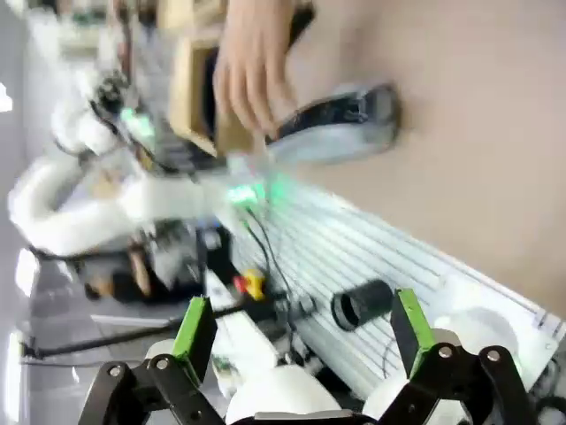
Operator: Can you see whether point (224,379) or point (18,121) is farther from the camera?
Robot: point (18,121)
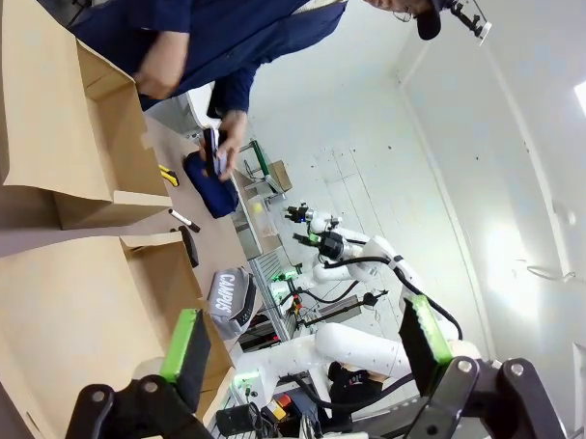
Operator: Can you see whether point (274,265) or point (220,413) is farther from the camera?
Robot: point (274,265)
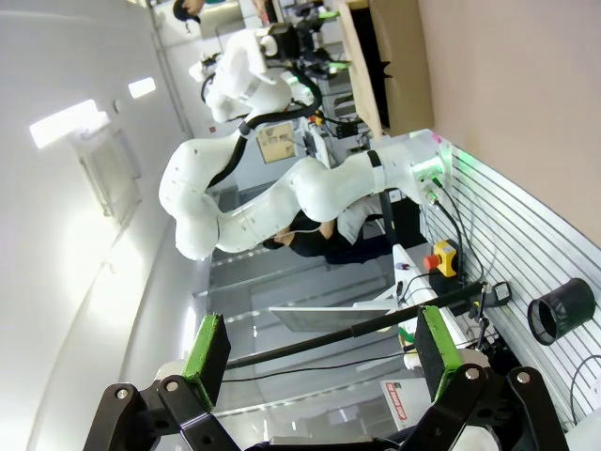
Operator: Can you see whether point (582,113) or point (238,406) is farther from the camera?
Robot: point (238,406)
